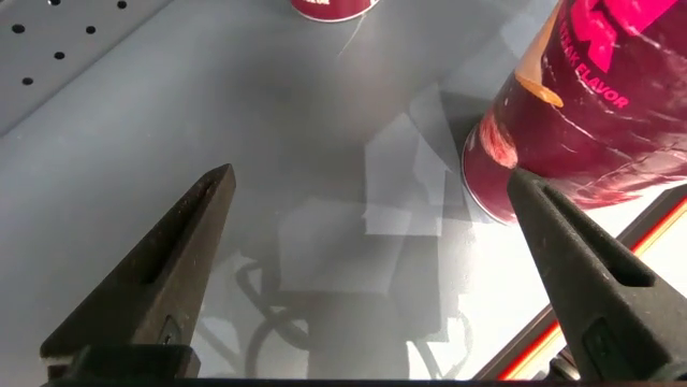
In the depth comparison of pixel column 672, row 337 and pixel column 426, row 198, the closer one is pixel column 672, row 337.
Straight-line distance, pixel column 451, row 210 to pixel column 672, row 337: 4.2 in.
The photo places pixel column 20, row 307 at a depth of 6.7 in.
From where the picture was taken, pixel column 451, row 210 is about 6.7 in away.
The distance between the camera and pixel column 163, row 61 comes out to 7.7 in.
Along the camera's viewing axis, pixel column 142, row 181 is 7.1 in out.
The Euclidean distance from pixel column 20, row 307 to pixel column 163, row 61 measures 5.7 in.
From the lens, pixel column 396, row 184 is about 6.6 in away.
